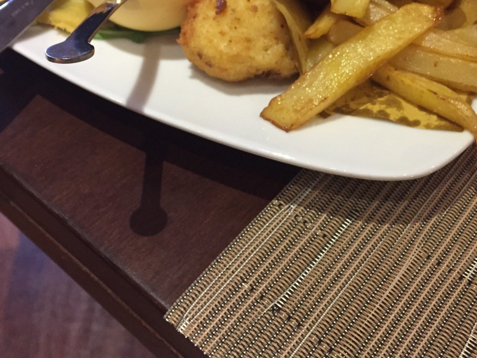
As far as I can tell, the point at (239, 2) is 32.0 centimetres from the camera.
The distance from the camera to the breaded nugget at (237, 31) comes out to 31.3 centimetres.
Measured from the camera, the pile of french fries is 29.4 centimetres away.
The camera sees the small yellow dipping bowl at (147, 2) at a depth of 32.7 centimetres.
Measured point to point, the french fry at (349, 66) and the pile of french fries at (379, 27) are 2.1 centimetres apart.
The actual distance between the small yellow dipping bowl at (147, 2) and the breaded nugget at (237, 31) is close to 4.6 centimetres.
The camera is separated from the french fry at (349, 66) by 29.0 centimetres.
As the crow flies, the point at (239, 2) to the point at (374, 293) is 13.7 centimetres.
